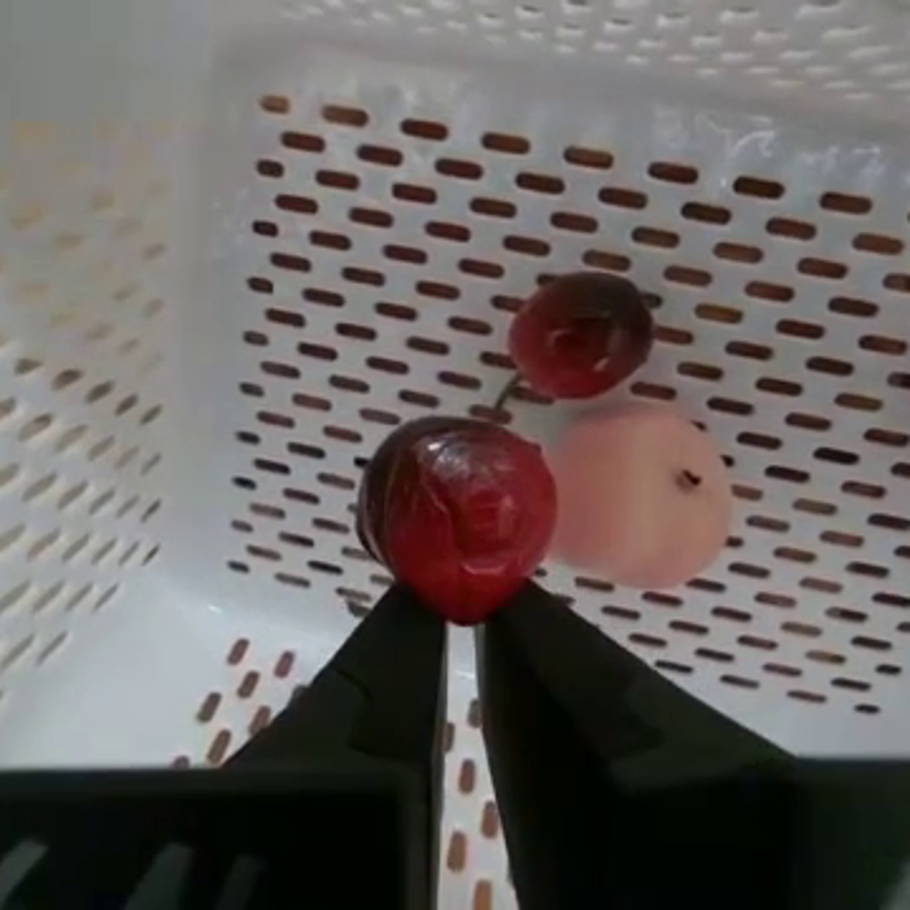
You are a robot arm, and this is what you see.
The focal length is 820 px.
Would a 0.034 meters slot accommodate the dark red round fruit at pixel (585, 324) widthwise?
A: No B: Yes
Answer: B
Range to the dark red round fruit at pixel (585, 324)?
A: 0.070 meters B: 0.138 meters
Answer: B
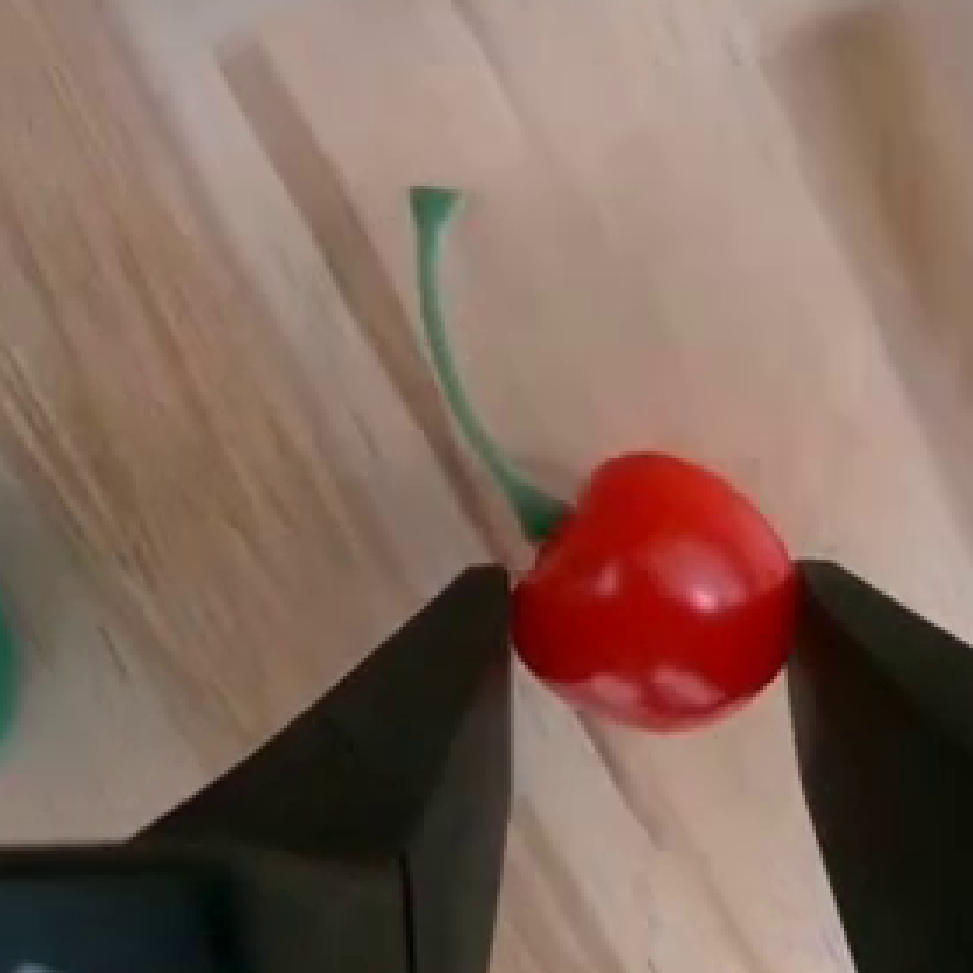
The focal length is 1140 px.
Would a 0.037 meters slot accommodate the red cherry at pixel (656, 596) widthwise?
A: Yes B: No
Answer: A
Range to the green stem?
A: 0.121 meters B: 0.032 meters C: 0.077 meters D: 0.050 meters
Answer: A
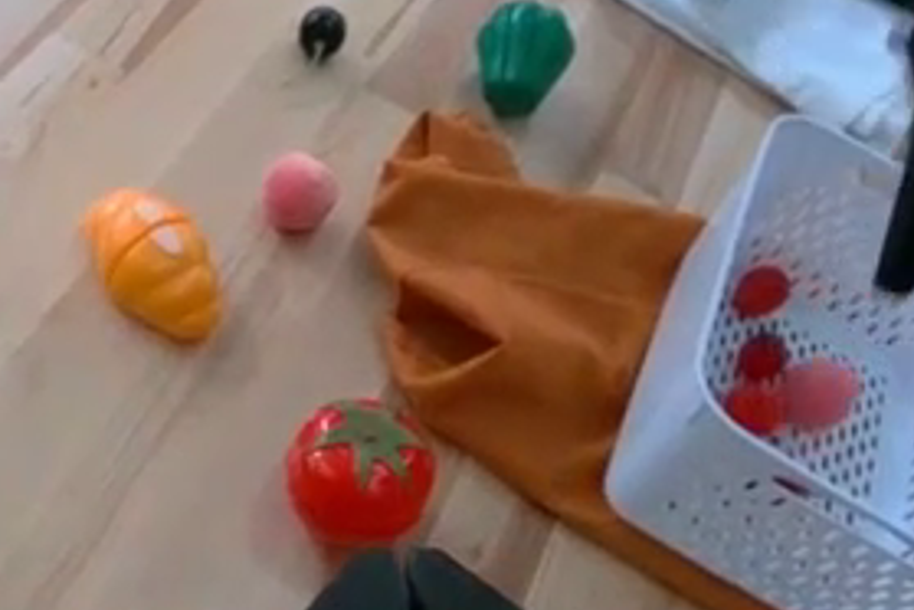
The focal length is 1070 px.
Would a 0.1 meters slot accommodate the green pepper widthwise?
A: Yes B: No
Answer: A
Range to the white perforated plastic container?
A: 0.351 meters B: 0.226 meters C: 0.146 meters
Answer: A
